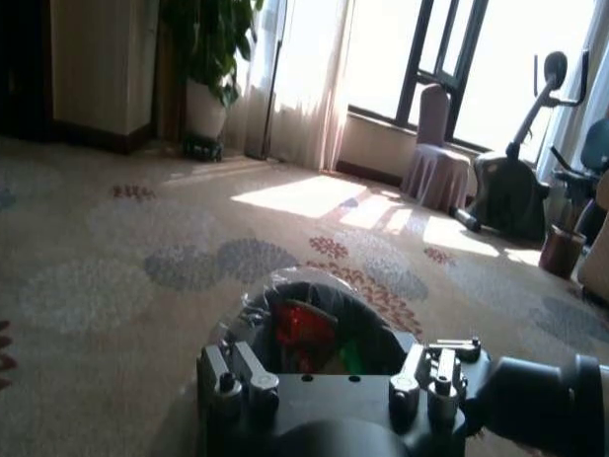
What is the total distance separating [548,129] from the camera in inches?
149.82

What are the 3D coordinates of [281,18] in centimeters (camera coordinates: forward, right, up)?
(281.2, -20.1, 138.0)

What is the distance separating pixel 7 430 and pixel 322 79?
289.4cm

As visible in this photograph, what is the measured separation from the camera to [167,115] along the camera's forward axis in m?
2.63

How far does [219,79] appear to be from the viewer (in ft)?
7.38

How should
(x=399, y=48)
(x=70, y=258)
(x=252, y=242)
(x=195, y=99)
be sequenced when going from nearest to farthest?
(x=70, y=258), (x=252, y=242), (x=195, y=99), (x=399, y=48)

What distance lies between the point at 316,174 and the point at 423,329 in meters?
1.97

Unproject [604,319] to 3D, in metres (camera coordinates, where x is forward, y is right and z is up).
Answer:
(1.860, 1.768, -0.402)

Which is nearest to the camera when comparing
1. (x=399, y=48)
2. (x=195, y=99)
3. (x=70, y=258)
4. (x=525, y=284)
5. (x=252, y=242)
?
(x=70, y=258)

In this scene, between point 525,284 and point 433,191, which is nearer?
point 525,284

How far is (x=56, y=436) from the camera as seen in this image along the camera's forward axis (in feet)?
2.00

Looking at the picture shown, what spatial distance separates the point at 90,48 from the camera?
193.2cm

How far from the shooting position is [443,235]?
2.41m

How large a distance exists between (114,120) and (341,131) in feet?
6.49

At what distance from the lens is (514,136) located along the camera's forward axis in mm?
2891

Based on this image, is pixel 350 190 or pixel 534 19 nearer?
pixel 350 190

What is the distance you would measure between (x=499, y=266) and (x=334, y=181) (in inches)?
56.81

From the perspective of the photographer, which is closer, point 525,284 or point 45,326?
point 45,326

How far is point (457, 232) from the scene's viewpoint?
2.59 meters

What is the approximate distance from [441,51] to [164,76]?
108.30 inches

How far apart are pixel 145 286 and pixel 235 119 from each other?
212.8 centimetres

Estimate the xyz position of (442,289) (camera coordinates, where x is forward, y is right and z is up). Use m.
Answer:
(1.612, 0.699, -0.233)

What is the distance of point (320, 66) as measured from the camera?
3025 mm
